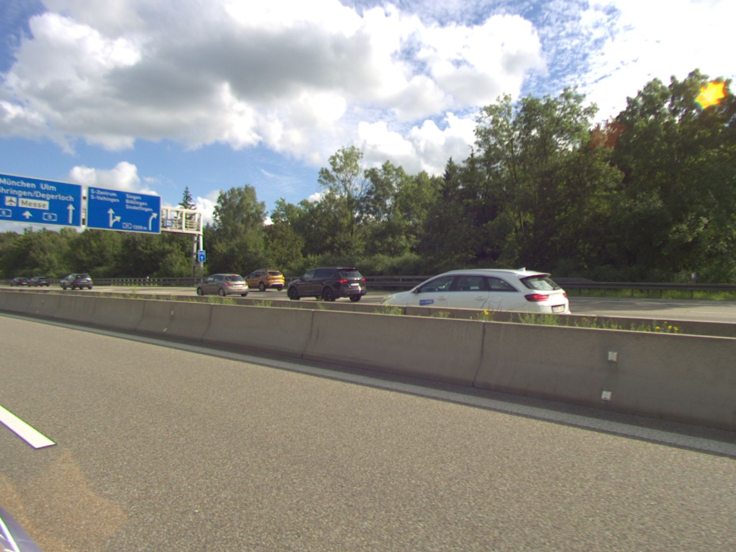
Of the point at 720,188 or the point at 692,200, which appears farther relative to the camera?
the point at 692,200

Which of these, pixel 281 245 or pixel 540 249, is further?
pixel 281 245

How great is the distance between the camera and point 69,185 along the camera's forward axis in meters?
51.9

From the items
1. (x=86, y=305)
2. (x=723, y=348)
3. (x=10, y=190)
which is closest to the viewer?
(x=723, y=348)

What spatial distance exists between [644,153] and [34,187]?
2039 inches

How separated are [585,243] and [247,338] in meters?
31.6

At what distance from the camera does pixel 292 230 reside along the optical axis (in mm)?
79143

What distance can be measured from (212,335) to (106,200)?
50135 millimetres

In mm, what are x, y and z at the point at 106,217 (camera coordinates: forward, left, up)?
(54384, 26858, 5873)

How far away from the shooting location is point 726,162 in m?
27.1

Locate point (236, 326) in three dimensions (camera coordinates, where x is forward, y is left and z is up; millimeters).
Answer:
(10635, 2673, -1010)

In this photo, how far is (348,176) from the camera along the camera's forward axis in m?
56.2

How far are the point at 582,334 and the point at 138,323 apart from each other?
11.8 m

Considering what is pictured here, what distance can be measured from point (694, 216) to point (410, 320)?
29692 millimetres

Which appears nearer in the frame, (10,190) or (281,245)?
(10,190)

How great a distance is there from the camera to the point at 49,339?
12708mm

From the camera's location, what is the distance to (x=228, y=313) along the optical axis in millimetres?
10922

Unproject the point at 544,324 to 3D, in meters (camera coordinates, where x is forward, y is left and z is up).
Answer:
(6.05, -2.15, -0.58)

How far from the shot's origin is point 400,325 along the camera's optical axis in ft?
24.7

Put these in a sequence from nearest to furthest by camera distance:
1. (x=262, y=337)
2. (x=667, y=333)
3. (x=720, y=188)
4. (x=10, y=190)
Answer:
1. (x=667, y=333)
2. (x=262, y=337)
3. (x=720, y=188)
4. (x=10, y=190)

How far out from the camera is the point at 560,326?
704cm

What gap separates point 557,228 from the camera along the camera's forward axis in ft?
120

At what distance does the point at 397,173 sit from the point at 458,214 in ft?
40.2
